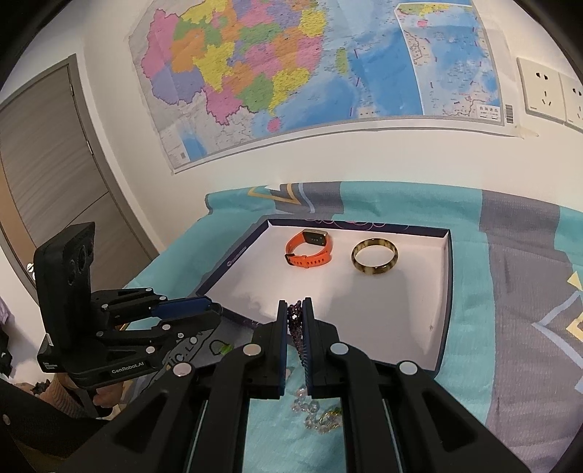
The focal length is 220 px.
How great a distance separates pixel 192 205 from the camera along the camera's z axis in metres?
0.773

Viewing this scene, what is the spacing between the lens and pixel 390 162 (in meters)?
0.325

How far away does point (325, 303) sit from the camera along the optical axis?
0.819 feet

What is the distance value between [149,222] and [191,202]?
75.7 cm

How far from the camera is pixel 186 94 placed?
430 millimetres

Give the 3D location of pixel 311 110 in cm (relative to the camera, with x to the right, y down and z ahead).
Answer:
(3.3, -24.8, 33.4)

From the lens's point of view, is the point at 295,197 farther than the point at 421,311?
Yes

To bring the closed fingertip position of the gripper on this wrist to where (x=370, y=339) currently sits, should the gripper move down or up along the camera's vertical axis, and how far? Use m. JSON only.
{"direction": "down", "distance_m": 0.049}

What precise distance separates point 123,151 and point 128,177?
210mm

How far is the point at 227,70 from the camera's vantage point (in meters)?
0.341

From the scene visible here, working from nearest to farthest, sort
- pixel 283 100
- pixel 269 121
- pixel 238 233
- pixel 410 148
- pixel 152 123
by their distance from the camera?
pixel 410 148 < pixel 283 100 < pixel 269 121 < pixel 238 233 < pixel 152 123

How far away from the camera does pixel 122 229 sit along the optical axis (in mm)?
1124

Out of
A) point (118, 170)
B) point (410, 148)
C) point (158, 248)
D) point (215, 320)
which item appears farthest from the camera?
point (158, 248)

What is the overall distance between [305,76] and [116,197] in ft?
4.468

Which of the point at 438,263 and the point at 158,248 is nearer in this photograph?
the point at 438,263

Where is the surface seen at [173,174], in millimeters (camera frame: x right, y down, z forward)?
(-445, -287, 715)

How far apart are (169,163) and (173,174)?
0.047m

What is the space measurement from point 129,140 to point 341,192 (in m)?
1.034

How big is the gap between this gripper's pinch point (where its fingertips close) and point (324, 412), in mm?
108

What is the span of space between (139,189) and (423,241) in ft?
4.385

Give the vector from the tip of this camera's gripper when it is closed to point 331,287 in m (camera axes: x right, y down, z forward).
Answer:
(0.045, 0.007, 0.136)

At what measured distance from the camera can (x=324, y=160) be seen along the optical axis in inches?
15.40

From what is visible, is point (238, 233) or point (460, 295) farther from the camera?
point (238, 233)

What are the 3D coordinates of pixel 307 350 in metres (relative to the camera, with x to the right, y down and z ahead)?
(0.006, 0.037, 0.079)

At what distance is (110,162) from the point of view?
95.7cm

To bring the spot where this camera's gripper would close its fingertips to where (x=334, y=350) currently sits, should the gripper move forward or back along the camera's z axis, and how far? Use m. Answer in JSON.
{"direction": "back", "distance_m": 0.057}

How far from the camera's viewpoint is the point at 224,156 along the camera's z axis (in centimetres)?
52.3
